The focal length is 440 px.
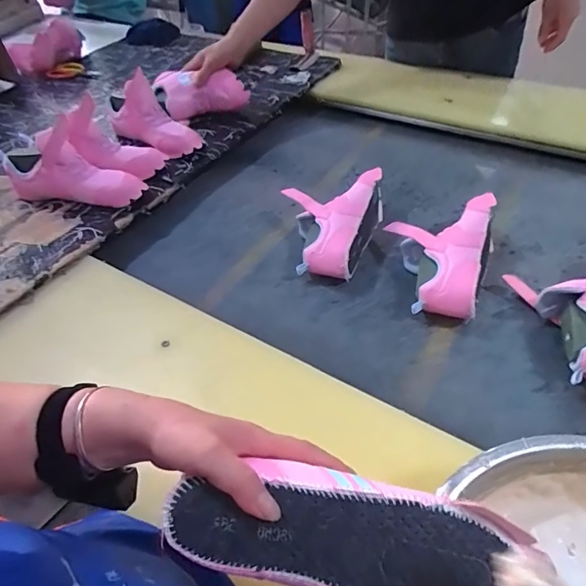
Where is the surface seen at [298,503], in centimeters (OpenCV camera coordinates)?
(0.4, 14.4, 29.5)

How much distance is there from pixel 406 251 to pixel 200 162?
0.503 meters

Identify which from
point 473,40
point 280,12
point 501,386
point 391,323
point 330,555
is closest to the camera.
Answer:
point 330,555

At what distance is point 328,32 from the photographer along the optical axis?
2064 mm

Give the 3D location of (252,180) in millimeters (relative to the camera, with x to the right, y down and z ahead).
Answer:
(-90, -247, 966)

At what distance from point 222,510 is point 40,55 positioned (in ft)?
5.682

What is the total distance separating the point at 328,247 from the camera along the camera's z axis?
0.719 m

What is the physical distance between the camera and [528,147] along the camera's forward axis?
1016 millimetres

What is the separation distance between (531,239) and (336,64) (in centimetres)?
77.8

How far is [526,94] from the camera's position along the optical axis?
3.700 ft

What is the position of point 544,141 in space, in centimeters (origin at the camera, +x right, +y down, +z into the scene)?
(56.4, -34.0, 100.9)

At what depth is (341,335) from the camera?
667 millimetres

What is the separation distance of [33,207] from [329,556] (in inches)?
33.62

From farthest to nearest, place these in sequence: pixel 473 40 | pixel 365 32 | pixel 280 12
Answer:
pixel 365 32
pixel 473 40
pixel 280 12

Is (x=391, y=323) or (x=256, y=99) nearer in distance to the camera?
(x=391, y=323)

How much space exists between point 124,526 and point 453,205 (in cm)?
79.0

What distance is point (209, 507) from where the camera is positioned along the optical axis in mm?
293

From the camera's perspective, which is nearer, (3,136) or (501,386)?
(501,386)

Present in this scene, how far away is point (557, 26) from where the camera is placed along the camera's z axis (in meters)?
1.064

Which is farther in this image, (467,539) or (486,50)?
(486,50)

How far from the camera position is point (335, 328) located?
26.84 inches

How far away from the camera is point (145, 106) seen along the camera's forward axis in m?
0.938

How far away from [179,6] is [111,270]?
207.2 cm
